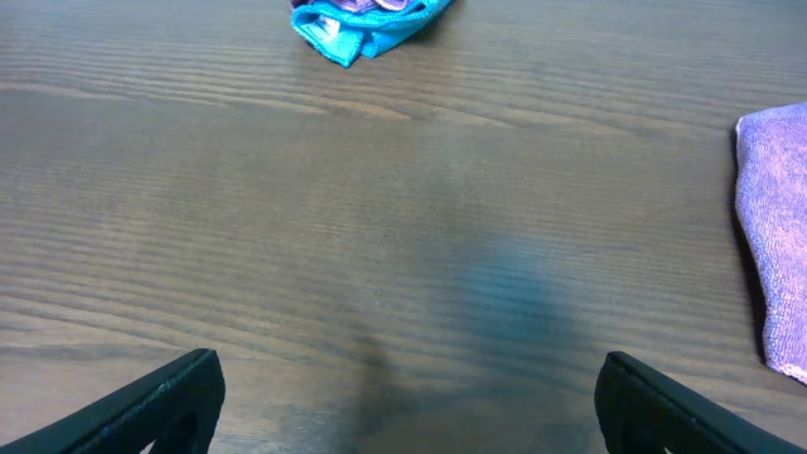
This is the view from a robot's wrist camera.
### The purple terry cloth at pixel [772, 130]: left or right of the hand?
right

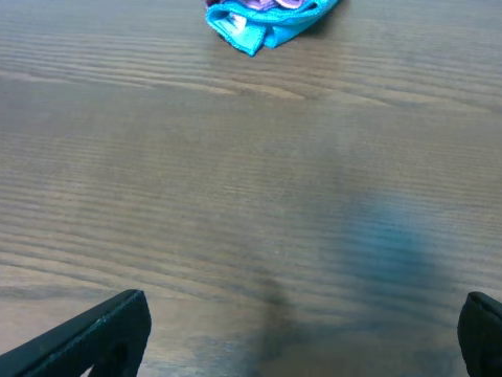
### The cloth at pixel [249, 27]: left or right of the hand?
left

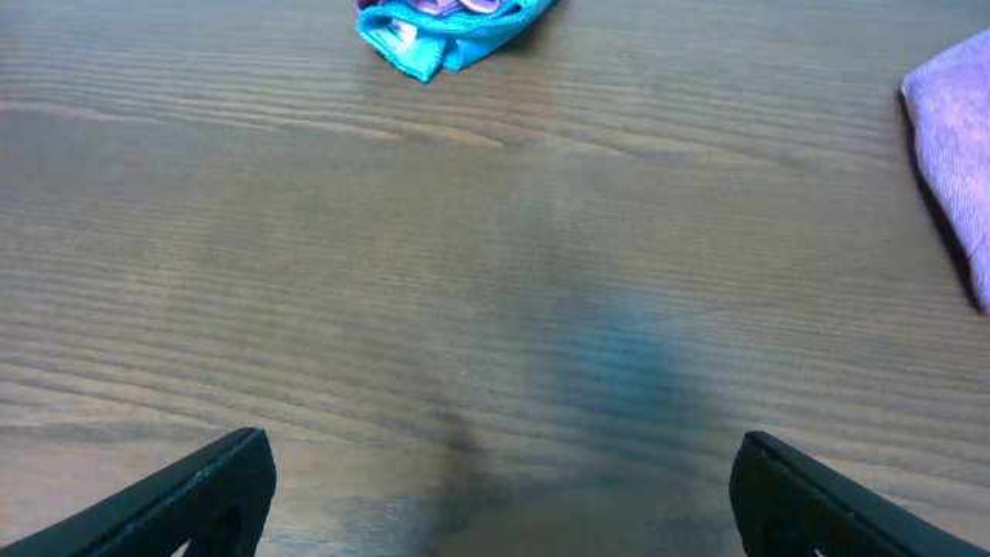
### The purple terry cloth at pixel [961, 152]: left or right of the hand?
right

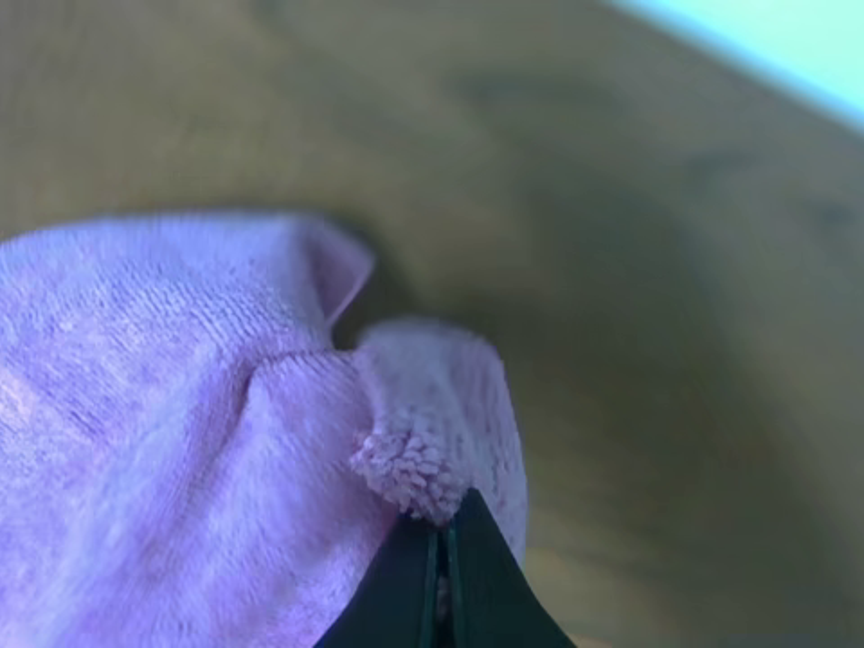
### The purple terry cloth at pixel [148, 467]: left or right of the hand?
left

